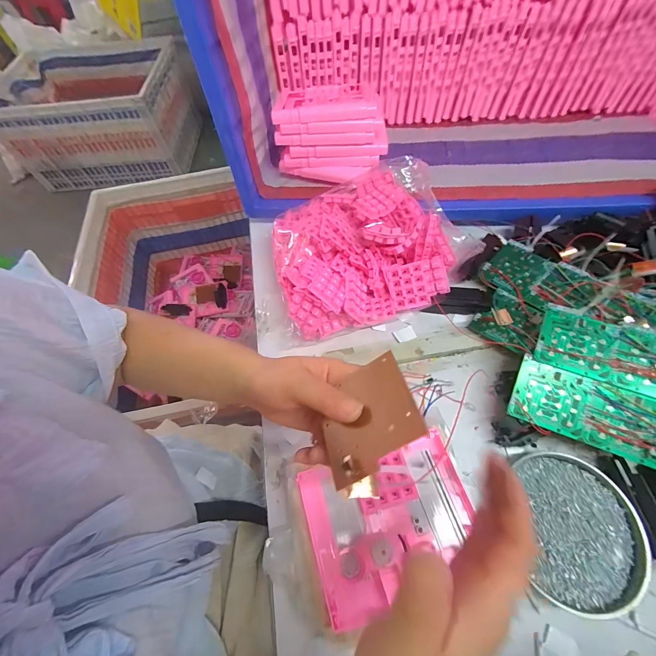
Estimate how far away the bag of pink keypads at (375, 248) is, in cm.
44.2
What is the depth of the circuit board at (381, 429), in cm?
20.8
